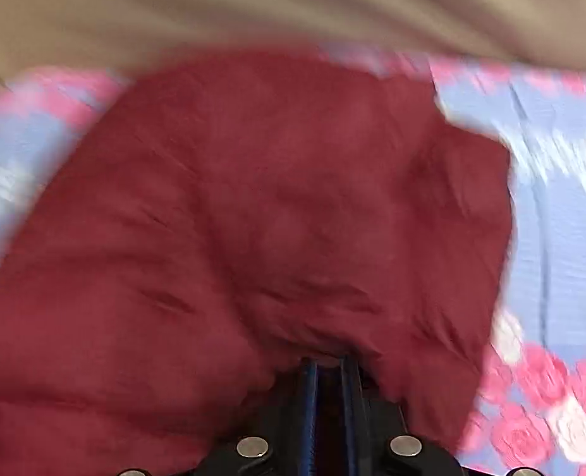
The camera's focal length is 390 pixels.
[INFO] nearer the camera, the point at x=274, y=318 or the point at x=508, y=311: the point at x=274, y=318
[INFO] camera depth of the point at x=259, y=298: 14 cm
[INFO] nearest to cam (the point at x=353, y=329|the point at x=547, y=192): the point at x=353, y=329
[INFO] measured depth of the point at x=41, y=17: 32 cm
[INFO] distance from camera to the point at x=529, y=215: 23 cm
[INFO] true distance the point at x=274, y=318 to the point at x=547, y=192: 22 cm
